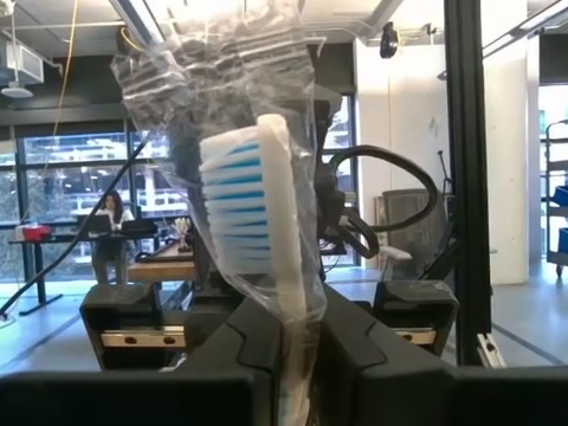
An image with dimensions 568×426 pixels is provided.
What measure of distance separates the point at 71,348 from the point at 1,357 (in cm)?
49.8

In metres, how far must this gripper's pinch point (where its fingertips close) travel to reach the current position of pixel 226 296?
0.093

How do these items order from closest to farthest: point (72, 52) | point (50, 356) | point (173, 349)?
point (173, 349)
point (50, 356)
point (72, 52)

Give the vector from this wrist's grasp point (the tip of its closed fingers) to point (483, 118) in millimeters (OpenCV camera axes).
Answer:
(259, -144, 412)

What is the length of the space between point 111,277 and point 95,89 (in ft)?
7.030

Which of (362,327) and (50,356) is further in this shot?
(50,356)

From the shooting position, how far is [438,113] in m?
3.993

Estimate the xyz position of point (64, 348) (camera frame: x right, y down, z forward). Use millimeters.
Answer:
(-1702, 1051, 2824)

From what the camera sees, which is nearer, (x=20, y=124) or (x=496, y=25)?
(x=496, y=25)

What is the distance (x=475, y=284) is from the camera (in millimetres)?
530

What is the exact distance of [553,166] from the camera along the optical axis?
414.8 centimetres

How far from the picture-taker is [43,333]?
3.125 m

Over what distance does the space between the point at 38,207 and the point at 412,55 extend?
4.426 metres

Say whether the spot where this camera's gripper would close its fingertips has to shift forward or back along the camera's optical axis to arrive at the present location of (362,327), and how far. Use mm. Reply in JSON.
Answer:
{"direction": "back", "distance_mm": 37}

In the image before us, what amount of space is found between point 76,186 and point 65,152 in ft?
1.353

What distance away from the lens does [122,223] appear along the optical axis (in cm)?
380.4

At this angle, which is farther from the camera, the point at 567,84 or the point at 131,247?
the point at 567,84

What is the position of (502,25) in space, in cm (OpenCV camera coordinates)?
(201.4, -173.8, 369.1)

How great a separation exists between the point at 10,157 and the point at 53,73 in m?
1.090

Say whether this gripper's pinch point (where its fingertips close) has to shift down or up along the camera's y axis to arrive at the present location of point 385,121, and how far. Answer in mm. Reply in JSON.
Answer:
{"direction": "up", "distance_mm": 981}

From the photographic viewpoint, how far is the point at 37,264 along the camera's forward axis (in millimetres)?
3986

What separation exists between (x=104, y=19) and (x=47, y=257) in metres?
2.586

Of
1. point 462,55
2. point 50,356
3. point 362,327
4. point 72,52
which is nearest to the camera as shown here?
point 362,327

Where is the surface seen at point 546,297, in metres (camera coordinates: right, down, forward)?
(2.412, 0.783, 3.687)

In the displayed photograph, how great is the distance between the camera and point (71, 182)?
167.15 inches

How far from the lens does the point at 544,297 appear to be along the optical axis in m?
3.688

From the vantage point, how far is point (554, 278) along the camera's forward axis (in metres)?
4.220
